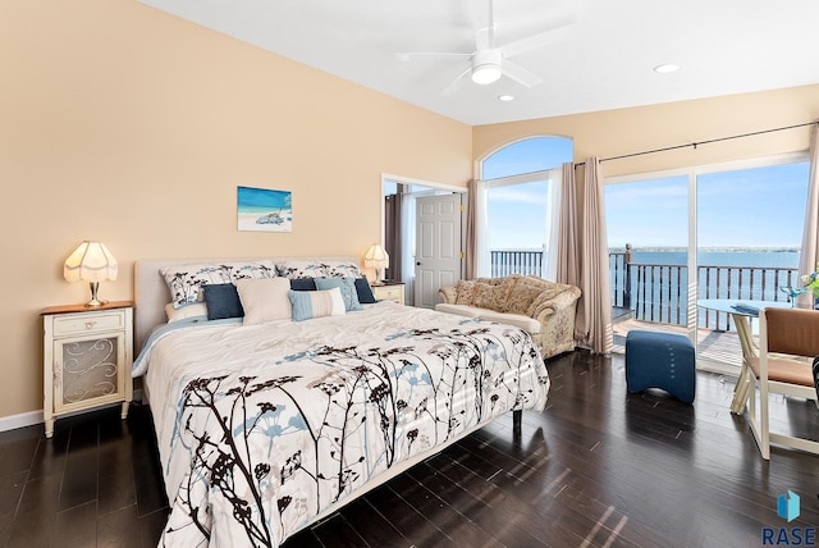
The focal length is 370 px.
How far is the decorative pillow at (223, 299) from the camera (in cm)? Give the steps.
Opposite edges: (204, 301), (240, 301)
Physical size ≈ 28.2 cm
Apparent size = 240 - 204 = 36 px
Distance = focal length * physical size / apparent size = 370 * 28.2 / 36 = 289.8 cm
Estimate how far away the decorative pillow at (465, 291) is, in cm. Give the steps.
Opposite edges: (465, 280), (465, 305)
Physical size ≈ 34.2 cm
Apparent size = 305 - 280 = 25 px
Distance = focal length * physical size / apparent size = 370 * 34.2 / 25 = 506.2 cm
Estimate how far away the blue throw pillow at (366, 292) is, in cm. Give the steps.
Opposite edges: (359, 277), (368, 304)
Physical size ≈ 27.4 cm
Apparent size = sqrt((368 - 359)^2 + (304 - 277)^2) = 28 px
Distance = focal length * physical size / apparent size = 370 * 27.4 / 28 = 362.1 cm
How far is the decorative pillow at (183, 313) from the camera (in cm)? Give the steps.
Opposite edges: (165, 313), (207, 310)
Physical size ≈ 31.9 cm
Apparent size = sqrt((207 - 165)^2 + (313 - 310)^2) = 42 px
Distance = focal length * physical size / apparent size = 370 * 31.9 / 42 = 281.0 cm
